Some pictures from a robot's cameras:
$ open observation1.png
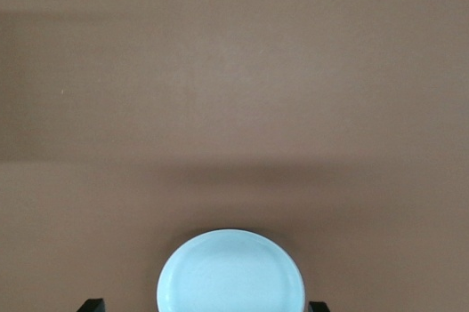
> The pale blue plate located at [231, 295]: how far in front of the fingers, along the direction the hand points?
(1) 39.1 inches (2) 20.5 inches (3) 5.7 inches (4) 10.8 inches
(4) 10.8 inches
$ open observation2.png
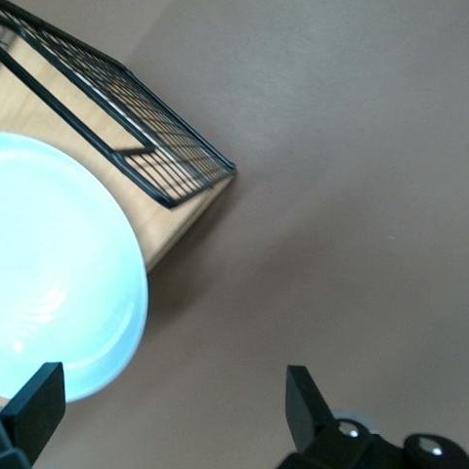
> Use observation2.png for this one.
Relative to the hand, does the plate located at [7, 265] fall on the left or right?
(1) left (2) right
(1) left
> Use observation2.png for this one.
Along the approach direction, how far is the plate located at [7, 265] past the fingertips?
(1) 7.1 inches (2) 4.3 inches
(2) 4.3 inches
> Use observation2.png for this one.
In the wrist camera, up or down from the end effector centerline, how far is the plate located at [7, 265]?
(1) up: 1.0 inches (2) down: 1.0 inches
(1) up: 1.0 inches
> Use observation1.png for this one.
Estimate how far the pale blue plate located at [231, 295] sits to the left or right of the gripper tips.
Right: 0.5 inches
